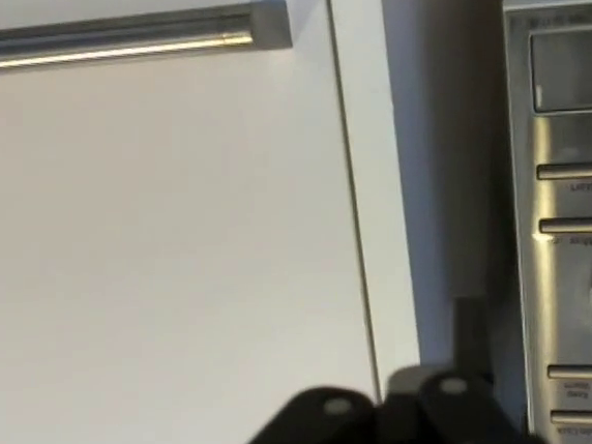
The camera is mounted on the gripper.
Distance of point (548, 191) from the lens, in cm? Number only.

27.9

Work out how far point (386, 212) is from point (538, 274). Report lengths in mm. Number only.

65

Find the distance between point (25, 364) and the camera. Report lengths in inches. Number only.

14.7

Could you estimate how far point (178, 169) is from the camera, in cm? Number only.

32.0

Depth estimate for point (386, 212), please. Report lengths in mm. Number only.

293

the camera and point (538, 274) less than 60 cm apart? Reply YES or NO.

YES

